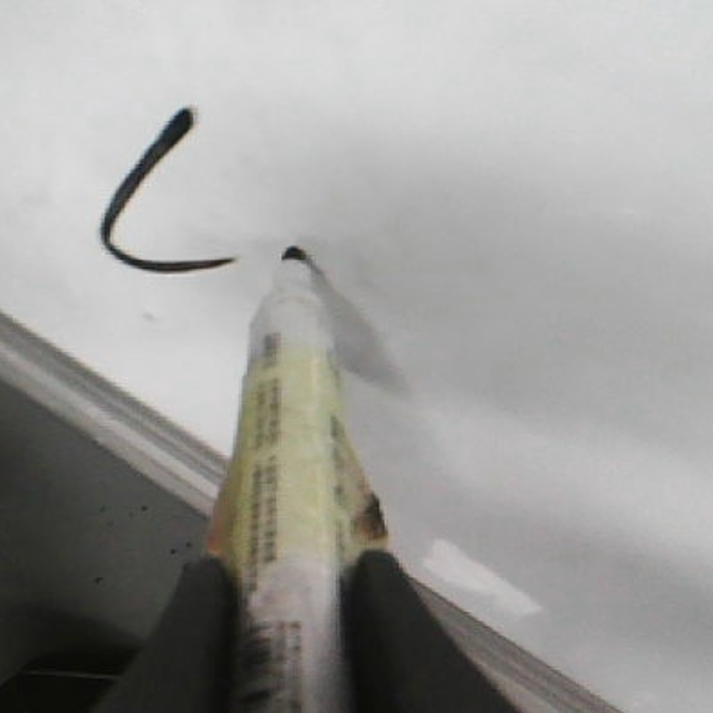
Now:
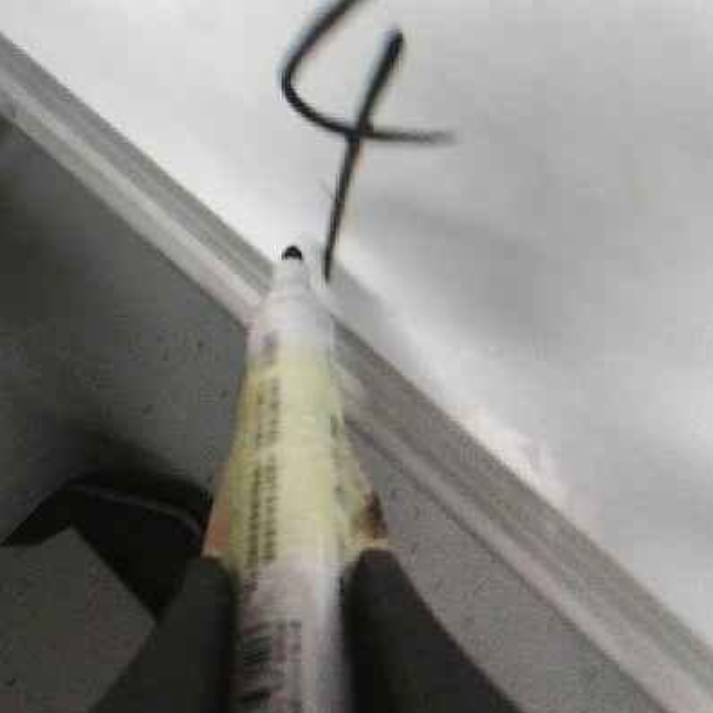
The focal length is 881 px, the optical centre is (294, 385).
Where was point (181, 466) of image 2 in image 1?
[136, 636]
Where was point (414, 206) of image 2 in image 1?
[220, 320]
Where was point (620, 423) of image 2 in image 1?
[407, 470]
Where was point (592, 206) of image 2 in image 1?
[340, 298]
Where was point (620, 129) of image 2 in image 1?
[341, 237]
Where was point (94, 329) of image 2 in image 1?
[37, 510]
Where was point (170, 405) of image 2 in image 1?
[119, 575]
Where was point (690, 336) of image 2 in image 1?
[432, 387]
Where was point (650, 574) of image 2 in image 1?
[465, 600]
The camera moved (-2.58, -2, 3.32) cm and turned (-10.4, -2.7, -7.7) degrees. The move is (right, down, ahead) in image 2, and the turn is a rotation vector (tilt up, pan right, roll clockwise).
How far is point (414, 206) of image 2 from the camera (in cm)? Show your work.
Same point in image 1: (220, 320)
Lens distortion: small
With the camera's turn undone = (220, 320) rotated by (10.4, 2.7, 7.7) degrees = (281, 149)
Shift in x = 281 − 414 = -133 px
Pixels from centre = 281 − 294 = -13 px
Depth = (focal length × move right − pixels from centre × move ahead) ÷ shift = (881 × (-2.58) − (-13) × 3.32) ÷ (-133) = (-2272.98 − (-43.16)) ÷ (-133) = -2229.82 ÷ (-133) = 16.8 cm
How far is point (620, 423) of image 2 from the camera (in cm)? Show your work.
Same point in image 1: (407, 470)
Lens distortion: small
With the camera's turn undone = (407, 470) rotated by (10.4, 2.7, 7.7) degrees = (447, 327)
Shift in x = 447 − 620 = -173 px
Pixels from centre = 447 − 294 = 153 px
Depth = (focal length × move right − pixels from centre × move ahead) ÷ shift = (881 × (-2.58) − 153 × 3.32) ÷ (-173) = (-2272.98 − 507.96) ÷ (-173) = -2780.94 ÷ (-173) = 16.1 cm
